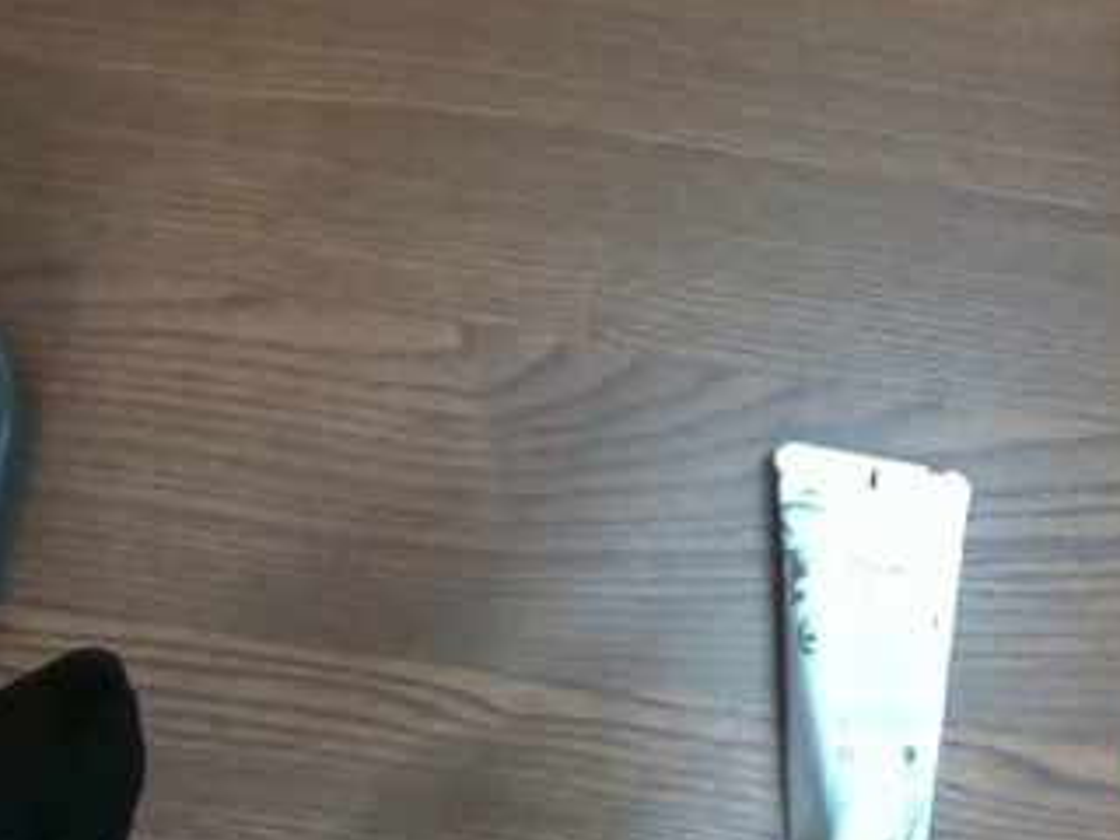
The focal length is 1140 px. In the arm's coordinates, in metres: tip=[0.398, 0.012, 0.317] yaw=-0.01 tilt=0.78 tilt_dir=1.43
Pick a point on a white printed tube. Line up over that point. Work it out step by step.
White printed tube: at (873, 509)
Going straight down, the gripper lands at: (600, 690)
Gap right in the picture ≈ 0.097 m
Gap up in the picture ≈ 0.064 m
Picture right, in the arm's axes = (cos(yaw), sin(yaw)) = (cos(-0.01), sin(-0.01)) = (1.000, -0.010)
Picture up, in the arm's axes = (-sin(yaw), cos(yaw)) = (0.010, 1.000)
Move = gap right * picture right + gap up * picture up = 0.097 * (1.000, -0.010) + 0.064 * (0.010, 1.000) = (0.098, 0.063) m
Goal = tip + move = (0.398, 0.012) + (0.098, 0.063) = (0.496, 0.075) m
Distance to move = sqrt(0.098^2 + 0.063^2) = 0.117 m
Lined up to begin with (within 0.02 m)? 0.117 >= 0.02, so no
